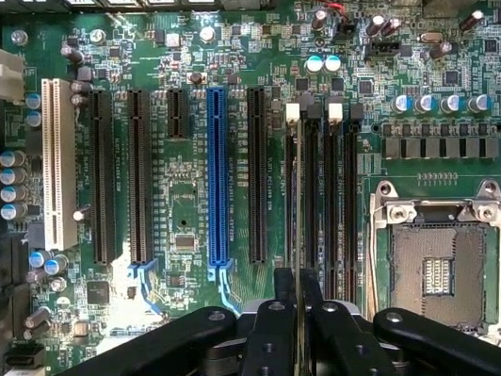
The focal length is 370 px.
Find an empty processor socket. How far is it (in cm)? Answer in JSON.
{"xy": [437, 266], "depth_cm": 19.6}
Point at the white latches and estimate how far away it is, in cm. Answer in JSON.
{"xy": [293, 112], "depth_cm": 17.8}
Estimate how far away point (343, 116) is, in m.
0.193
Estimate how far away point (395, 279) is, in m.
0.196
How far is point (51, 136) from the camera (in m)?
0.183
